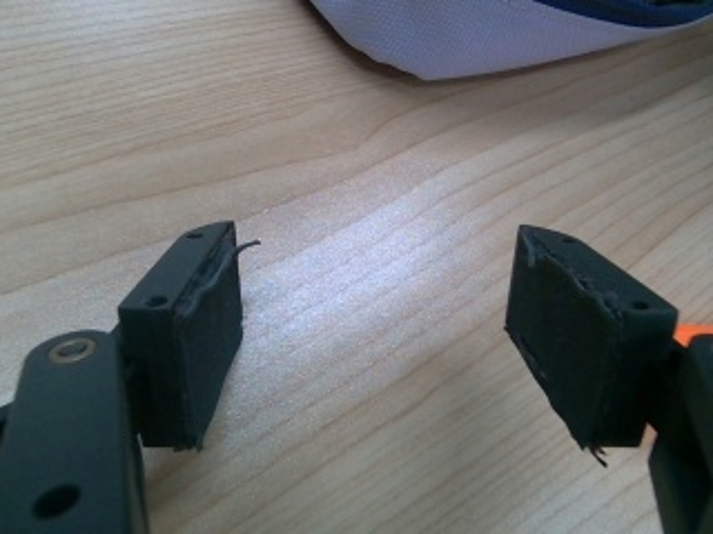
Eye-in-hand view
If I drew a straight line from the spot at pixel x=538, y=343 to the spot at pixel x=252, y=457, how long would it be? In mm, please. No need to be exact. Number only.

59

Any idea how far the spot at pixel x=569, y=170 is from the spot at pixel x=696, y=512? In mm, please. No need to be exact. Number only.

117

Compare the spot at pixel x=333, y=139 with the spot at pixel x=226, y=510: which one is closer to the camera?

spot at pixel x=226, y=510

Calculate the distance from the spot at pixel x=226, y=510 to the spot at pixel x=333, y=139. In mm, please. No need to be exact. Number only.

96

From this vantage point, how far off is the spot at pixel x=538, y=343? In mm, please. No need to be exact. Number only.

93

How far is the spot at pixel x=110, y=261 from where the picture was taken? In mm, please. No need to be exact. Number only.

104

